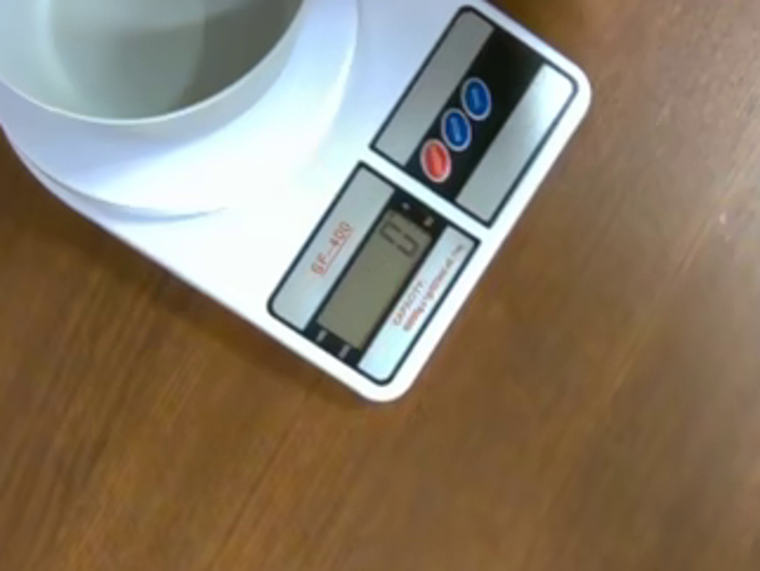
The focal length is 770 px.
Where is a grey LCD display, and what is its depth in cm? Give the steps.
Location: (381, 270)
Endpoints: (337, 336), (412, 219)
Apparent size = √((412 - 337)² + (336 - 219)²) = 139 px
Physical size ≈ 5.3 cm
Distance from the camera = focal length × physical size / apparent size = 770 × 5.3 / 139 = 29.4 cm
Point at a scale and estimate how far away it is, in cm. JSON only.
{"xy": [326, 211], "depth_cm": 29.1}
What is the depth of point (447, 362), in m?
0.308
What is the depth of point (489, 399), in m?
0.307
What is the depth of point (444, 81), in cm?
29.3
